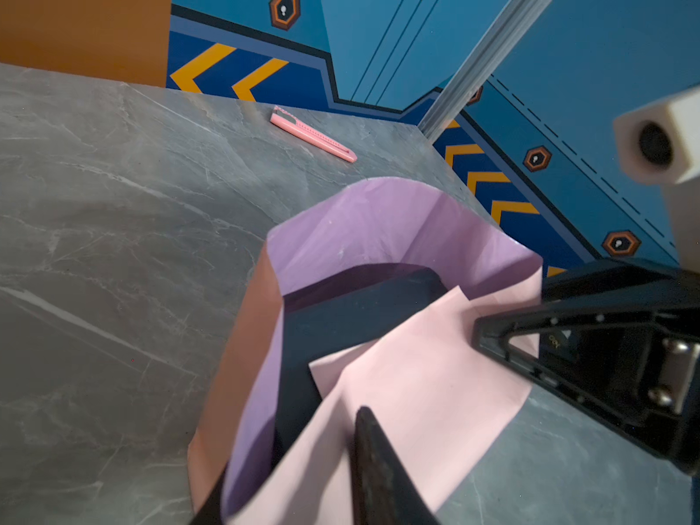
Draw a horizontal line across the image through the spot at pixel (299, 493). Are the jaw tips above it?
yes
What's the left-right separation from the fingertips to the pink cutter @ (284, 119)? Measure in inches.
1.4 inches left
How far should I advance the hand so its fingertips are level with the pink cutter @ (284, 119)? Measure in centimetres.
~39.3 centimetres
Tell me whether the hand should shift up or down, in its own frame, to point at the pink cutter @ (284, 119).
up
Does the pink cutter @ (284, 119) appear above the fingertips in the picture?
yes
